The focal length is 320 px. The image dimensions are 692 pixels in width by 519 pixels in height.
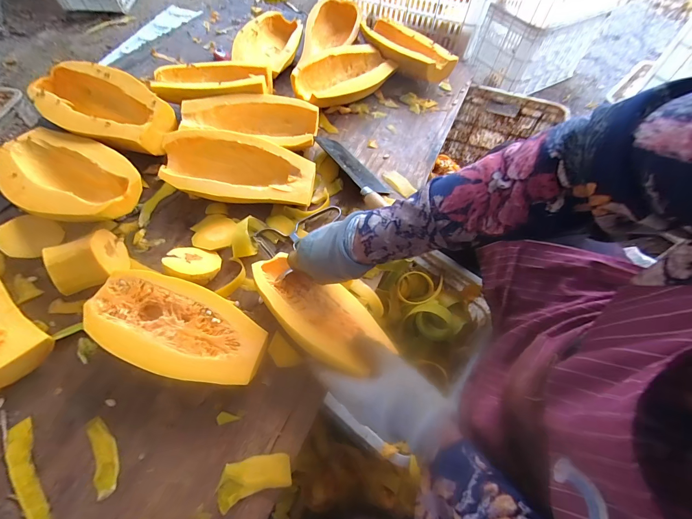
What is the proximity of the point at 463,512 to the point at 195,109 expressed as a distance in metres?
0.695

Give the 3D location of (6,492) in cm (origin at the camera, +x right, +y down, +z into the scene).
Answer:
(-35.5, 24.4, 33.3)

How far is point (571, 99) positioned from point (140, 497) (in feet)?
6.501

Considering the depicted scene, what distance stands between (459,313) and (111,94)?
78.0 cm

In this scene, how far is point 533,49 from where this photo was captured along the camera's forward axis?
3.969ft

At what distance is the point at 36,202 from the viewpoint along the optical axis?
457mm

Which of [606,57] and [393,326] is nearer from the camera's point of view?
[393,326]

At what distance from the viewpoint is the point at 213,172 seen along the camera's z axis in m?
0.562

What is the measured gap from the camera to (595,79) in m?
1.577

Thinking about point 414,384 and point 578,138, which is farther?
point 414,384

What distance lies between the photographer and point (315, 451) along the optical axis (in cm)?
64.2

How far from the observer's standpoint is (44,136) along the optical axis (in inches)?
21.34

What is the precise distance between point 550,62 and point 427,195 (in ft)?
5.049

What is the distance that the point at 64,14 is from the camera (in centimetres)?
155.8

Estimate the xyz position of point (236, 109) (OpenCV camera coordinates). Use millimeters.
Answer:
(-209, -286, 608)

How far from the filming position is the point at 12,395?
0.381 meters

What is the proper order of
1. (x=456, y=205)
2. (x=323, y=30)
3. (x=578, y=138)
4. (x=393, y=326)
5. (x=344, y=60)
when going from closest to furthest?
1. (x=578, y=138)
2. (x=456, y=205)
3. (x=393, y=326)
4. (x=344, y=60)
5. (x=323, y=30)

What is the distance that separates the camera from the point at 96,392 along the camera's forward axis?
38.9cm

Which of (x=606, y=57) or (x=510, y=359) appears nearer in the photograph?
(x=510, y=359)

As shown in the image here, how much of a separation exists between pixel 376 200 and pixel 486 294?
0.234 metres

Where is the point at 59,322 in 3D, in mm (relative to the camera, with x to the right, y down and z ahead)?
(-388, 86, 432)

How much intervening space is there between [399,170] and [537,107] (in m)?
0.656

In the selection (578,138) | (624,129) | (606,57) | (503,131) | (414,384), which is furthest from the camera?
(606,57)
